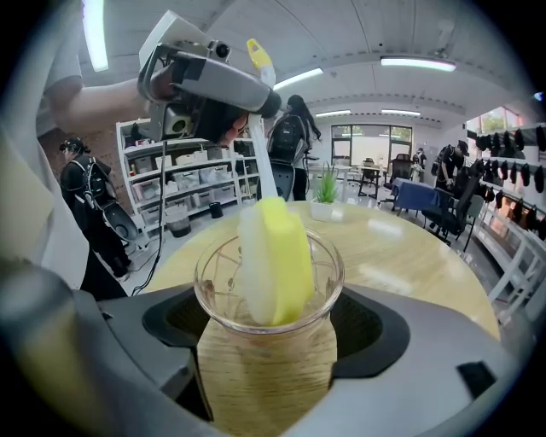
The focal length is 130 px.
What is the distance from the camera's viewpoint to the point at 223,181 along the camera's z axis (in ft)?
8.169

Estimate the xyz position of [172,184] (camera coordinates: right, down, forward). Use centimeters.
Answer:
(-163.6, -58.8, 182.4)

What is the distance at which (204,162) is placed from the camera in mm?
2150

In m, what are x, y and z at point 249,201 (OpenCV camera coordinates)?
(-0.506, -0.433, 3.064)

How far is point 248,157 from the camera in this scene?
285.4 centimetres

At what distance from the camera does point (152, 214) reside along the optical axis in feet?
5.664

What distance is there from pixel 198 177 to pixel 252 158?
1.384 metres

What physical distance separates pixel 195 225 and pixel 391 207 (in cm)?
387.2

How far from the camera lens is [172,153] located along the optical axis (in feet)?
6.666

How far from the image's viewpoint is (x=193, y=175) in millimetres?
2017

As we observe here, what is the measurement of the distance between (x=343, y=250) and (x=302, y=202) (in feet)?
0.853

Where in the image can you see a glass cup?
(269,320)

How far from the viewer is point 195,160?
2079 millimetres

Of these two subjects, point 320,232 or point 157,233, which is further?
point 157,233

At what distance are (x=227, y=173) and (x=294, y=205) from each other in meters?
2.513

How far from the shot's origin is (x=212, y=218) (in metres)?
2.294
